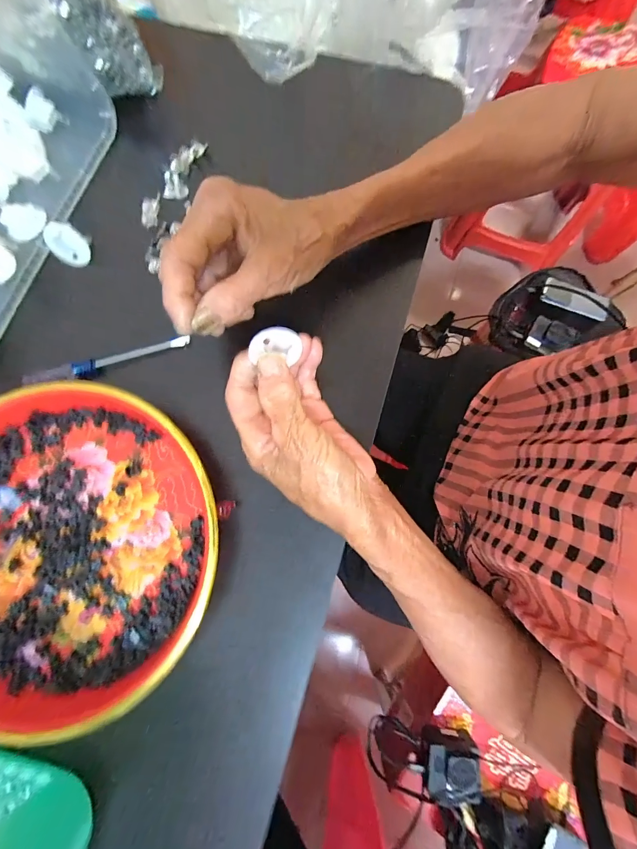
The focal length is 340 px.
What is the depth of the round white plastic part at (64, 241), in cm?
28.5
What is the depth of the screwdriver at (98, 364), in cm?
27.3
